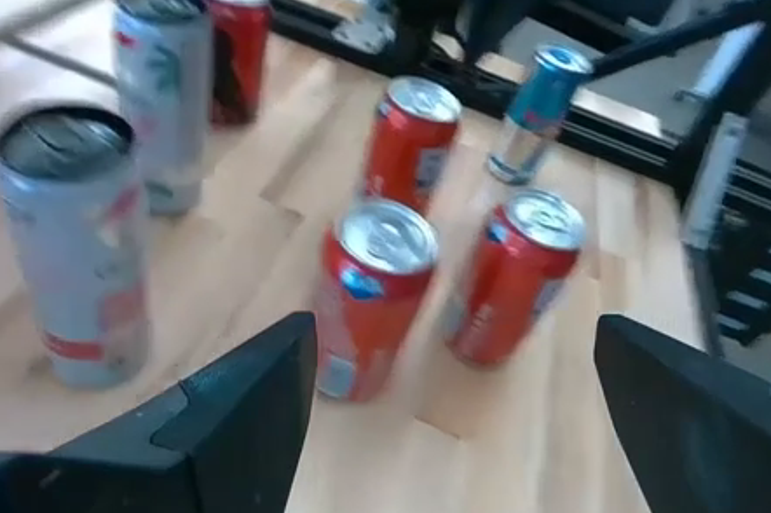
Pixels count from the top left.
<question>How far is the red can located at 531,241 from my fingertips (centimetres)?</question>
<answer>Approximately 24 centimetres</answer>
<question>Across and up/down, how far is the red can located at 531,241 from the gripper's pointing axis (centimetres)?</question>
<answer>Right: 6 centimetres / down: 6 centimetres</answer>
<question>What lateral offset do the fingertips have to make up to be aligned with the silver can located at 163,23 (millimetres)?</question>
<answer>Left: 154 millimetres</answer>
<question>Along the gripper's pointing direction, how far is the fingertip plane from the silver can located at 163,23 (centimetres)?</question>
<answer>Approximately 26 centimetres</answer>
